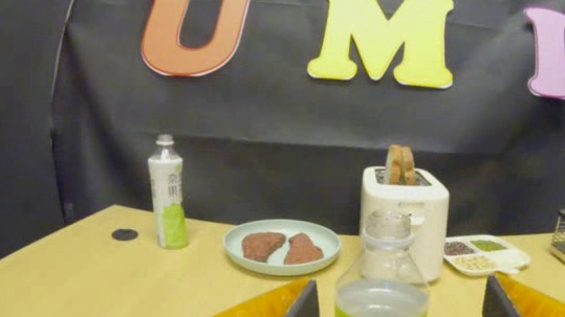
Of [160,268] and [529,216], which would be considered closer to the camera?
[160,268]

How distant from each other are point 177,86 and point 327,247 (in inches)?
20.65

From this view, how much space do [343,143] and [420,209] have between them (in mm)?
325

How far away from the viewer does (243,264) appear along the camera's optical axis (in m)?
0.489

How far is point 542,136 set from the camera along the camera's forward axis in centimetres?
65.0

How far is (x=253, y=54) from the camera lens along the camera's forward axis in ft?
2.402

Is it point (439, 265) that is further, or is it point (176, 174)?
point (176, 174)

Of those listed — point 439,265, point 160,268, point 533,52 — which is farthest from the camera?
point 533,52

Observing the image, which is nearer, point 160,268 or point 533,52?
point 160,268

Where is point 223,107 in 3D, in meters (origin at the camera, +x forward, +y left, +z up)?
(0.745, 0.137, 0.127)

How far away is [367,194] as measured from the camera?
45.5 cm

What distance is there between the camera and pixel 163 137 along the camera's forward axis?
0.553 m

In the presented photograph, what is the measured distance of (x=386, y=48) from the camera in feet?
2.283

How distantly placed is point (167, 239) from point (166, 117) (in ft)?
1.116

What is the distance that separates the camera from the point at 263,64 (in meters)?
0.731

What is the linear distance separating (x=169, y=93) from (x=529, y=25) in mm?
923

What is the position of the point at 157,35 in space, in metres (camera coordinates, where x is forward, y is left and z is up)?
(0.750, 0.341, 0.332)

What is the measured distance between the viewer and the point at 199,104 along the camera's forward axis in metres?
0.752

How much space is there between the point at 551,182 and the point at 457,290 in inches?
20.47

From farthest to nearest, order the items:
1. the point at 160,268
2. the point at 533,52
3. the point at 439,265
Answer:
1. the point at 533,52
2. the point at 160,268
3. the point at 439,265

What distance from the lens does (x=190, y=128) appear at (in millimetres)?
757

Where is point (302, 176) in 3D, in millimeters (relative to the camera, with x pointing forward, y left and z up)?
(733, -43, -44)

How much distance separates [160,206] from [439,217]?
0.442 metres
